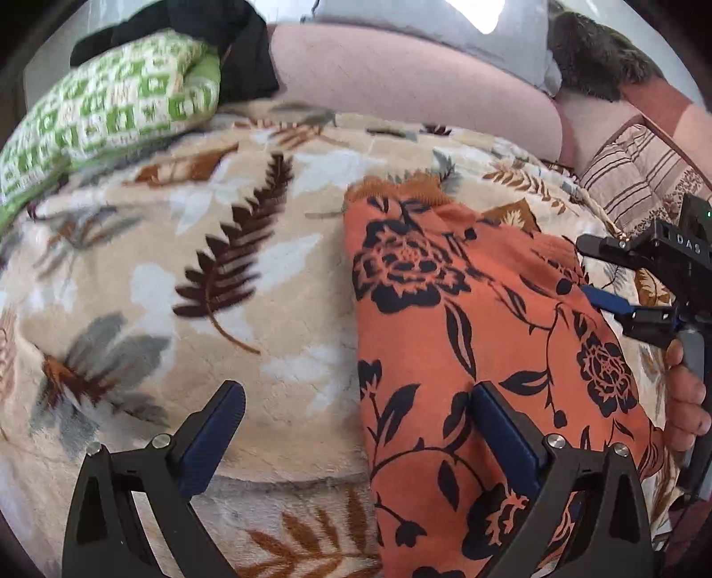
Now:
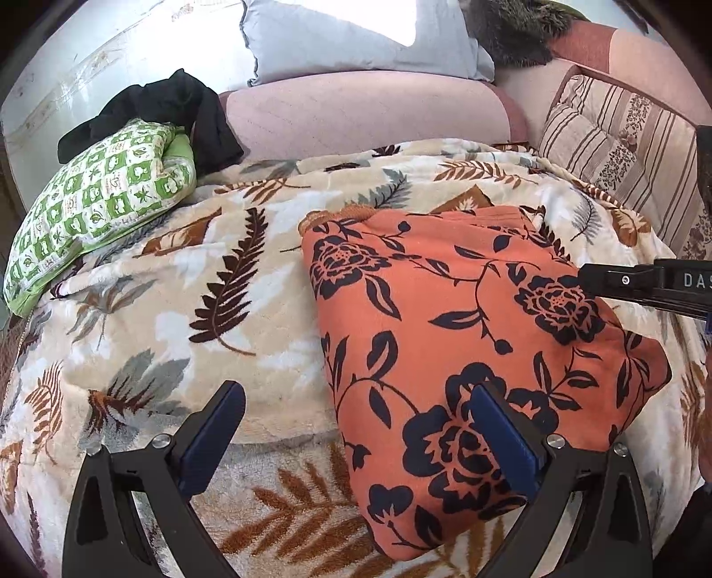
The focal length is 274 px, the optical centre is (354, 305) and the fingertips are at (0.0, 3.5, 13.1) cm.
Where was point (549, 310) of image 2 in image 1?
[599, 376]
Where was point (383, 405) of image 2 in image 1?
[453, 483]
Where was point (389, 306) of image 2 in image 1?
[468, 357]
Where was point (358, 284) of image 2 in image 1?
[436, 311]
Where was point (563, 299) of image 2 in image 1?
[609, 366]
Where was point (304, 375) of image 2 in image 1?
[322, 396]
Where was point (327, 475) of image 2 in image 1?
[341, 525]
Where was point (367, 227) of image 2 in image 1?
[433, 219]
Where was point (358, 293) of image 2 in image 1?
[435, 325]
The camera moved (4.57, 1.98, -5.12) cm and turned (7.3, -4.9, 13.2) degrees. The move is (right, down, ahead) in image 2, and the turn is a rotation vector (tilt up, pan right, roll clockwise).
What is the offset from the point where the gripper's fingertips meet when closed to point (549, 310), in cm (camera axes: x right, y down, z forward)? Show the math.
In image 1: (599, 376)
Lens distortion: too large to triangulate
Depth by eye ≈ 16.0 cm
Right of the camera ≈ 14.0 cm
Down from the camera ≈ 0.3 cm
From the fingertips = (right, down, depth) − fingertips = (14.0, 0.3, 16.0) − (0.0, 3.5, 13.1) = (14.0, -3.2, 2.9) cm
If I closed now, would that point be between the fingertips? no
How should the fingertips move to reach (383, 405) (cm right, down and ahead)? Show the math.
In image 1: (453, 483)
Lens distortion: too large to triangulate
Depth by eye ≈ 12.2 cm
Right of the camera ≈ 1.3 cm
Down from the camera ≈ 4.7 cm
From the fingertips = (right, down, depth) − fingertips = (1.3, 4.7, 12.2) − (0.0, 3.5, 13.1) = (1.3, 1.2, -0.9) cm
If I closed now, would that point be between the fingertips? yes
